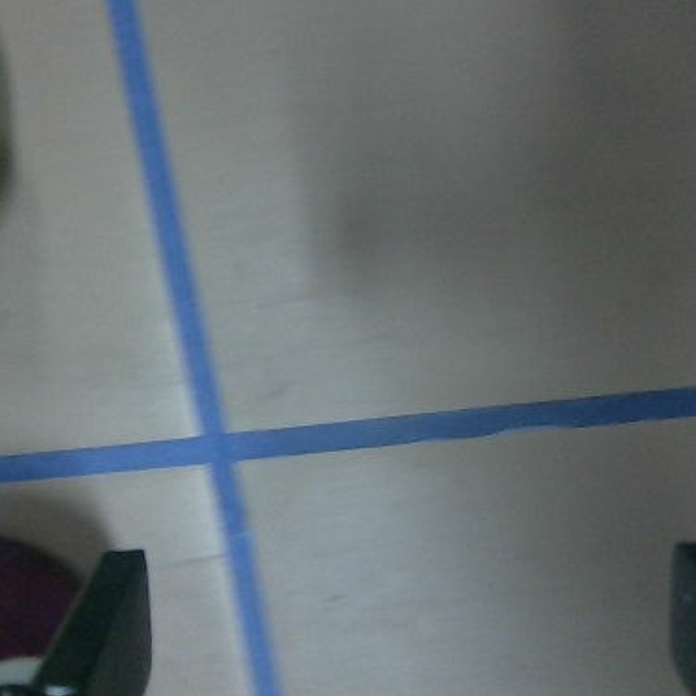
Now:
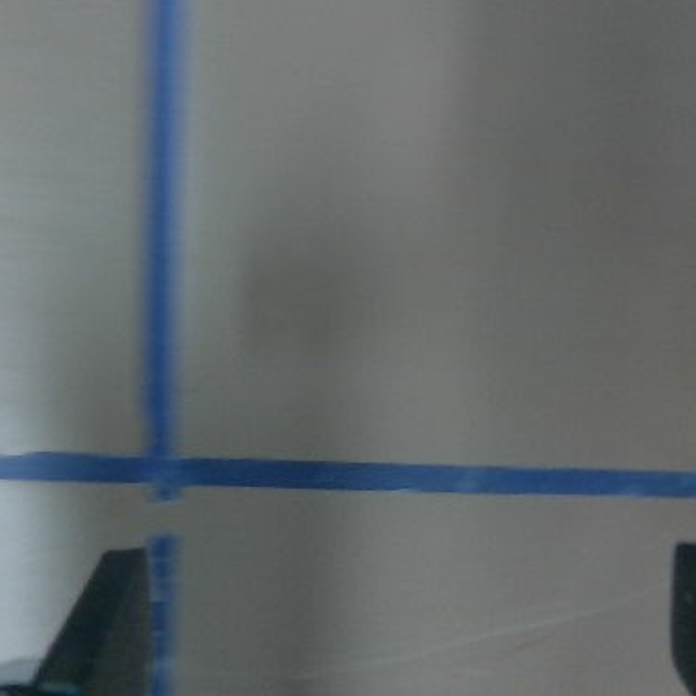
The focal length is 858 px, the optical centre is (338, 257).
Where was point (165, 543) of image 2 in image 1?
out of view
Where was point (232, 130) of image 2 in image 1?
out of view
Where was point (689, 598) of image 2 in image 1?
on the gripper
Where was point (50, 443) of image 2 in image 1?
out of view
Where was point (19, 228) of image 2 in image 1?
out of view
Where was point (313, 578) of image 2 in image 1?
out of view
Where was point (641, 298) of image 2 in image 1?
out of view
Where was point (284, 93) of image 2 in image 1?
out of view
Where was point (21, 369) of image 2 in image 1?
out of view
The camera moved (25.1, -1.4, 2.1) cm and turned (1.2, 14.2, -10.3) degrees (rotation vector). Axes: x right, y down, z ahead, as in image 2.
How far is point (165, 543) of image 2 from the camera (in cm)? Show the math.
Match in image 1: out of view, so can't triangulate
Depth ≈ 28.9 cm
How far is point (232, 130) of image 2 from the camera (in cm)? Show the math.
Match in image 1: out of view, so can't triangulate
Depth ≈ 27.1 cm
